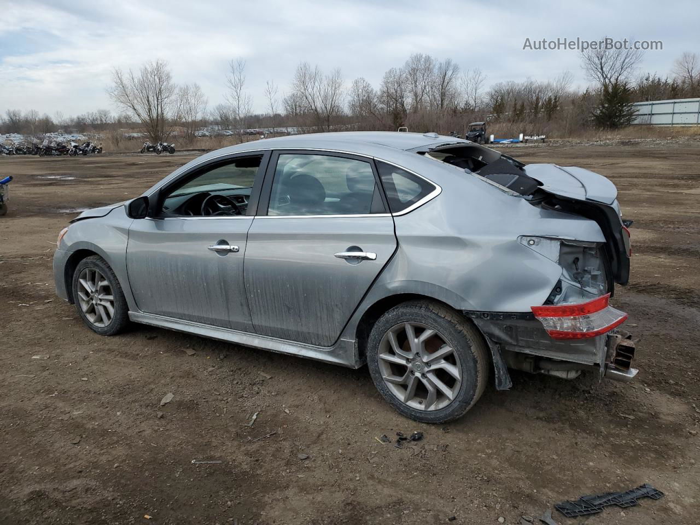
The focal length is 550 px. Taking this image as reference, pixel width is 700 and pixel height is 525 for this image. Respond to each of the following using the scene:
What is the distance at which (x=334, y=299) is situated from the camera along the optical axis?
343 centimetres

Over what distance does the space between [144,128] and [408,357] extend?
68.3 metres

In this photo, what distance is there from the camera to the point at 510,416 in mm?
3422

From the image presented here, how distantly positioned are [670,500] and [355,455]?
1.58 metres

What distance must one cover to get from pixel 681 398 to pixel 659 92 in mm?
64611

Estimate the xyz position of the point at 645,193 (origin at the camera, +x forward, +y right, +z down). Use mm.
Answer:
(13133, 7110, -1651)

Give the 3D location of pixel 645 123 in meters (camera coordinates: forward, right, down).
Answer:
(49.19, 26.63, -12.49)

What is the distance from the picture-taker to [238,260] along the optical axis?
3766 millimetres

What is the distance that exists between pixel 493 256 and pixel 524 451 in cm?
112

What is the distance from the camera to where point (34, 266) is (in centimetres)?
748

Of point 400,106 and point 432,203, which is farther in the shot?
point 400,106

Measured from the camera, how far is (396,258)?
3180 millimetres

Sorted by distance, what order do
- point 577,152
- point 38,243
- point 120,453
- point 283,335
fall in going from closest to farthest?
point 120,453 < point 283,335 < point 38,243 < point 577,152

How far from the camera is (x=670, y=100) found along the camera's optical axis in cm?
4844

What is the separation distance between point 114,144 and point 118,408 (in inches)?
2508

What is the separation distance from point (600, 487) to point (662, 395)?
4.04 feet

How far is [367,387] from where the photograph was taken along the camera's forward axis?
12.6 feet

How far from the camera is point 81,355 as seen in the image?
447cm

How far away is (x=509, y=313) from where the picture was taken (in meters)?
2.91

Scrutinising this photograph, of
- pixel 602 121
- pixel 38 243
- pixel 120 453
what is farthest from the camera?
pixel 602 121

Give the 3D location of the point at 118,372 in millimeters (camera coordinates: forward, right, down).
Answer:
(4168, -1764, 837)

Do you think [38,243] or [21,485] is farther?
[38,243]

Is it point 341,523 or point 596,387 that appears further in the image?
point 596,387
